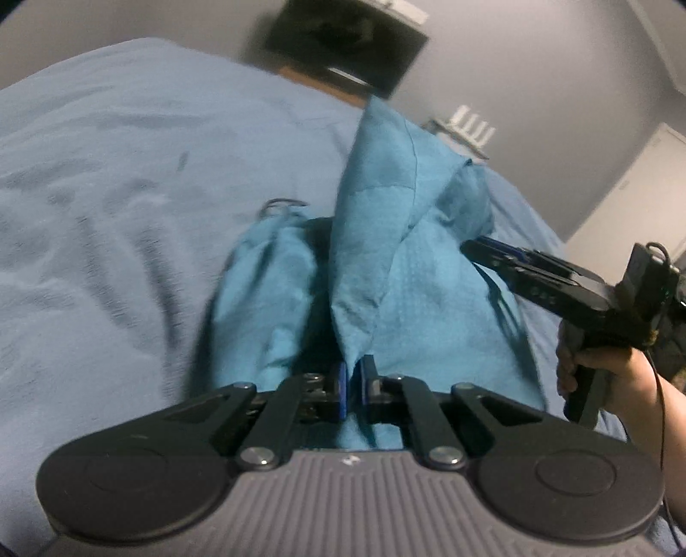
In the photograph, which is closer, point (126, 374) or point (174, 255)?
point (126, 374)

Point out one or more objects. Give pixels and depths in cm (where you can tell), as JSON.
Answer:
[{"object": "white router", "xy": [471, 124], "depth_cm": 200.1}, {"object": "blue bed", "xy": [107, 180]}, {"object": "door", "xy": [634, 193]}, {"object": "large teal garment", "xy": [407, 265]}]

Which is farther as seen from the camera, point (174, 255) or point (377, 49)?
point (377, 49)

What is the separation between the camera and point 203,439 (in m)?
0.06

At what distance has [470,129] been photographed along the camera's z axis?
6.667 ft

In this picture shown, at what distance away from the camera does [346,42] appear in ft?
4.75

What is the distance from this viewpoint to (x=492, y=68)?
5.559 feet

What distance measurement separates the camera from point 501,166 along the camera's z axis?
224.5 centimetres

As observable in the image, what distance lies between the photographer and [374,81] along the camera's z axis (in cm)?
164.8

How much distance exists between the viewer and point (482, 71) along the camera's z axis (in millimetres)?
1719

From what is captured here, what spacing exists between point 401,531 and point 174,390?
19.4 cm

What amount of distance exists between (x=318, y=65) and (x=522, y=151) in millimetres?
1697

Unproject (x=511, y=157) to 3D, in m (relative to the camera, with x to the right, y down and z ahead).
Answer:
(1.291, -1.045, 2.189)

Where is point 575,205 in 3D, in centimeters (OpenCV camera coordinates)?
(220.6, -80.8, 251.2)

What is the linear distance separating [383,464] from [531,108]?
2693mm

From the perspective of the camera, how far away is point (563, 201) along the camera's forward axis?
248.1 cm

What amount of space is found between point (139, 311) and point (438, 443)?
0.22 m

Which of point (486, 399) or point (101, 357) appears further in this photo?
point (101, 357)
